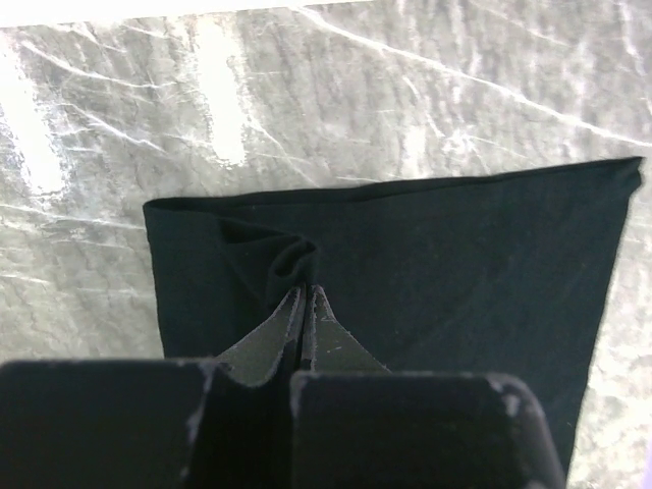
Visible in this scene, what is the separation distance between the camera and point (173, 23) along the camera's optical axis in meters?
0.188

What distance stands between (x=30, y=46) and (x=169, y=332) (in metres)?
0.153

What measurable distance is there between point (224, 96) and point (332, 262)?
11.5cm

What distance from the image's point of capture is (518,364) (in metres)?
0.345

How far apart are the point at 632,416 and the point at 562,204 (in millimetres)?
304

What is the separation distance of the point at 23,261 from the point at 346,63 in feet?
0.645

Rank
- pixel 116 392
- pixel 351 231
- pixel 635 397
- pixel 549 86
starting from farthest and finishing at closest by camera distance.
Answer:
1. pixel 635 397
2. pixel 549 86
3. pixel 351 231
4. pixel 116 392

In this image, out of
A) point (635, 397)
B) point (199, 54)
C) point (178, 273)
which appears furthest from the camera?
point (635, 397)

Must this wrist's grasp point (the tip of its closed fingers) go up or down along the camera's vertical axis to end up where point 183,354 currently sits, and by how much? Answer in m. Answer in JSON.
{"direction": "down", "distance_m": 0.045}

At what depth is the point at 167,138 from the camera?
7.93 inches

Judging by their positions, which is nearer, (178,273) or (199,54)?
(199,54)

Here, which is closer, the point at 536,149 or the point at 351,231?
the point at 351,231

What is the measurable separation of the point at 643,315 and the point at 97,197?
1.574ft

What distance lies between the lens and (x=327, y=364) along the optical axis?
0.077 metres

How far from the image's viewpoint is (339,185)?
241 millimetres

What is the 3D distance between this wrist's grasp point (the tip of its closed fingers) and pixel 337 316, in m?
0.122

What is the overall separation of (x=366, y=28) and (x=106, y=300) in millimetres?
206

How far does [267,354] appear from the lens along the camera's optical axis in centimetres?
8.3

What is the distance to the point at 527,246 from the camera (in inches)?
12.11

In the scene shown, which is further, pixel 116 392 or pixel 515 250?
pixel 515 250

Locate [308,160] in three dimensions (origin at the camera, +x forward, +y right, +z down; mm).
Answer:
(230, -9, -50)

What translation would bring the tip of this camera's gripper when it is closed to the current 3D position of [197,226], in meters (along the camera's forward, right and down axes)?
(0.063, -0.062, -0.029)

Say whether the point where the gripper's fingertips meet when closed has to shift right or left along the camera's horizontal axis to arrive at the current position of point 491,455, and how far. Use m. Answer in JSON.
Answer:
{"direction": "right", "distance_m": 0.018}

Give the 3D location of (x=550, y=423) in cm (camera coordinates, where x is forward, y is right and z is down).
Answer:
(38.9, 22.3, 17.4)

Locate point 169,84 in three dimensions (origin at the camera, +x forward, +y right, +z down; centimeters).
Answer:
(19.4, -7.6, -8.0)

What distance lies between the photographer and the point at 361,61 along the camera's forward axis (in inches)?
8.79

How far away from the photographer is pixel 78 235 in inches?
7.89
